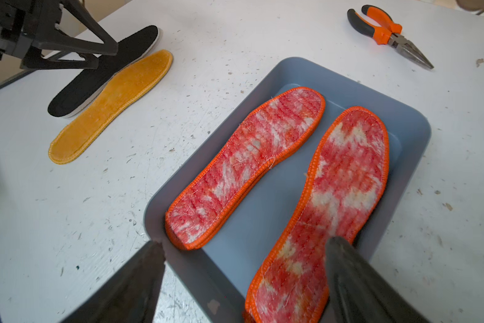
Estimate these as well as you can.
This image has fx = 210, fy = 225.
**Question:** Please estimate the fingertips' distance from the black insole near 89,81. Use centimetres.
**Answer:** 42cm

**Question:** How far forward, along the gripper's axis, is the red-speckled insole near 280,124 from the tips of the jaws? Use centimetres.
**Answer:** 17cm

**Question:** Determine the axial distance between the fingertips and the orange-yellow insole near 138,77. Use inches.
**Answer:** 12in

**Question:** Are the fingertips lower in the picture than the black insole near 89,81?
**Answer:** yes

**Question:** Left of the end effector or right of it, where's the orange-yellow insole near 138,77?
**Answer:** left

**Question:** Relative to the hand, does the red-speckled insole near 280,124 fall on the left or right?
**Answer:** right

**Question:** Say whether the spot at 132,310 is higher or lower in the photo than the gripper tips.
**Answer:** lower

